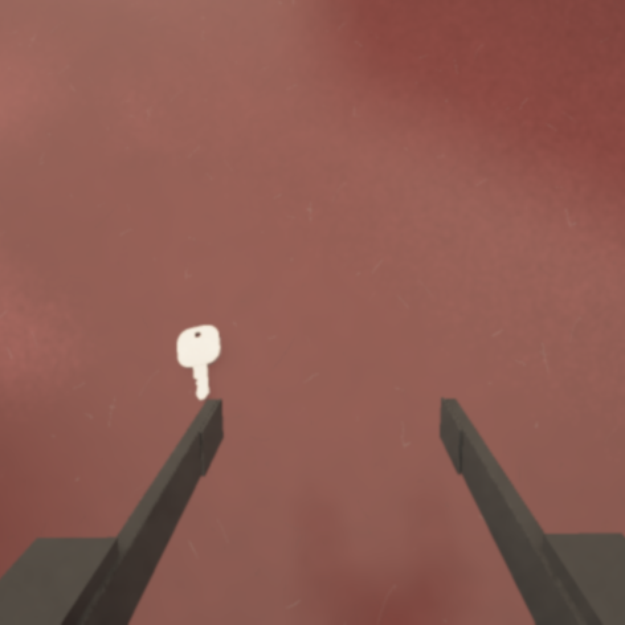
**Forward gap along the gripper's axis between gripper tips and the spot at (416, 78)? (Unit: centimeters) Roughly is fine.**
Close to 25 centimeters.

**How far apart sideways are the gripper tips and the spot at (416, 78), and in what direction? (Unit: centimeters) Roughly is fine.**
6 centimeters to the right.

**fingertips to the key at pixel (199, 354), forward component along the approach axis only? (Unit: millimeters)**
Close to 122 millimeters.

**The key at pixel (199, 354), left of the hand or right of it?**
The answer is left.

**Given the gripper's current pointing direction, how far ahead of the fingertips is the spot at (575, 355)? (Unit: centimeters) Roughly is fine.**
About 10 centimeters.

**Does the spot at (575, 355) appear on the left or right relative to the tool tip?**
For the spot at (575, 355), it's right.

